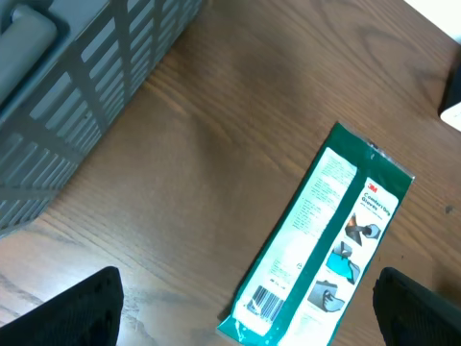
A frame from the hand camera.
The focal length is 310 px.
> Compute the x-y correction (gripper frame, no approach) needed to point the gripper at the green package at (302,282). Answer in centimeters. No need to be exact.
right by 6 centimeters, down by 21 centimeters
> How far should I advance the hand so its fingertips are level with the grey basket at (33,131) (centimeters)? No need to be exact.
7 centimeters
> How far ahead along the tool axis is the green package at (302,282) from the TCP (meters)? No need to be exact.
0.21 meters
